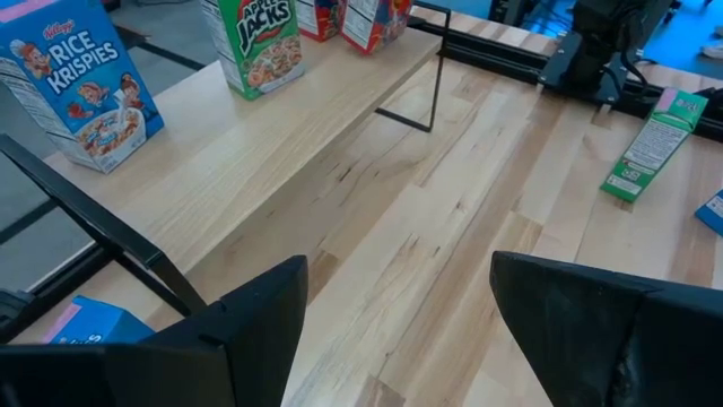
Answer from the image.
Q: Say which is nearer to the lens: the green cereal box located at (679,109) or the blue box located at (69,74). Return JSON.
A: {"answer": "blue box"}
